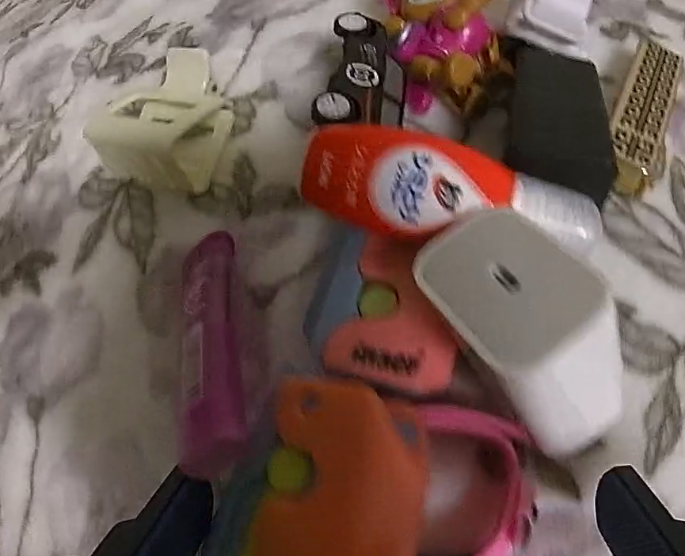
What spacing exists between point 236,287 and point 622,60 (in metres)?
0.184

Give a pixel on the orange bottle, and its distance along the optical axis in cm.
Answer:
[402, 177], 11.2 cm

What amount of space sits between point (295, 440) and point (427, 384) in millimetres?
35

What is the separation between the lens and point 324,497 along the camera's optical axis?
0.090m

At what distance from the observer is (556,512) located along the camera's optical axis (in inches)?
4.29

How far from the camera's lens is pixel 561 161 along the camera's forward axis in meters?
0.110

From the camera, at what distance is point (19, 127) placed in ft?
0.756

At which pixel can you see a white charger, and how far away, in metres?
[530, 320], 0.079 metres

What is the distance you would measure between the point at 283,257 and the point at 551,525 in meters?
0.114

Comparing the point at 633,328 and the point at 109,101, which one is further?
the point at 109,101

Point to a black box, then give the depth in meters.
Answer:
[558, 123], 0.114 meters

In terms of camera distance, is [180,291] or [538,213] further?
[180,291]

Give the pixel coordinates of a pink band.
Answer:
[481,502]

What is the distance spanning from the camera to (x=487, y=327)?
83 millimetres

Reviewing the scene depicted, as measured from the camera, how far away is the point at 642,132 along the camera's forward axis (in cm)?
13.8

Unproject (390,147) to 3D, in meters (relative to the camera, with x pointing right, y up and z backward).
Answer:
(0.011, 0.031, -0.113)

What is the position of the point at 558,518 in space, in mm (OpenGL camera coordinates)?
(57, -63, -108)

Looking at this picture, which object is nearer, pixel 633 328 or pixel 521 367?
pixel 521 367

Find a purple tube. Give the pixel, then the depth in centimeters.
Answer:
[214,346], 12.9 centimeters

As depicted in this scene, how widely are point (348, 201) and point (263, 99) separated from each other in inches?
3.91

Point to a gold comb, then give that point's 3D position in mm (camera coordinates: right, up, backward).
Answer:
(645, 107), at (106, 66, -144)

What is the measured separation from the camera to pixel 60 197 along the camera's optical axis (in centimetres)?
19.3

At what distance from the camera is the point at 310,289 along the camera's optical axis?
0.492 ft
